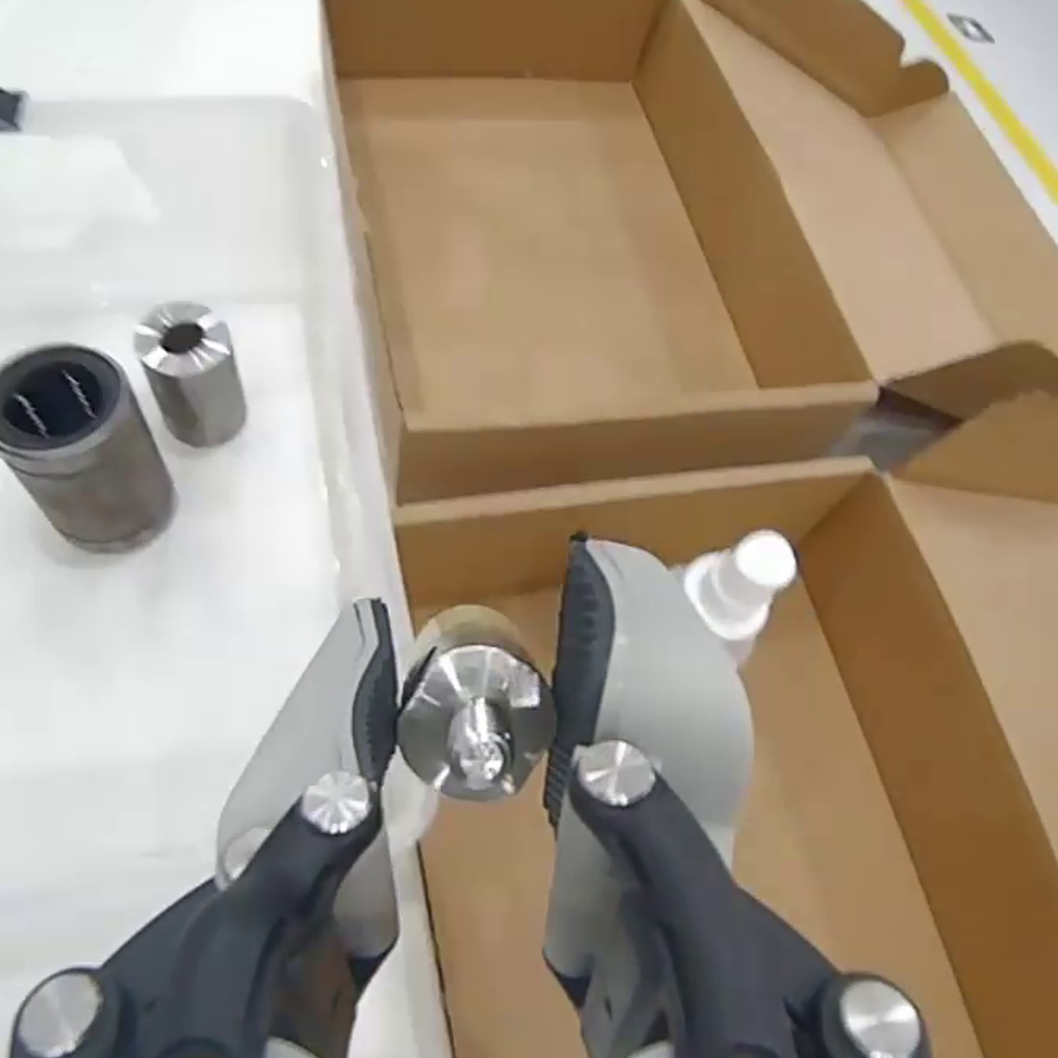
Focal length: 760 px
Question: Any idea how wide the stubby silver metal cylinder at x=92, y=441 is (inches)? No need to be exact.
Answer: 2 inches

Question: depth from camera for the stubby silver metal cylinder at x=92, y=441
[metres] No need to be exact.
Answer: 0.26 metres

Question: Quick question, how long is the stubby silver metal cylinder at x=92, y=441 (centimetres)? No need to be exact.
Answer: 8 centimetres

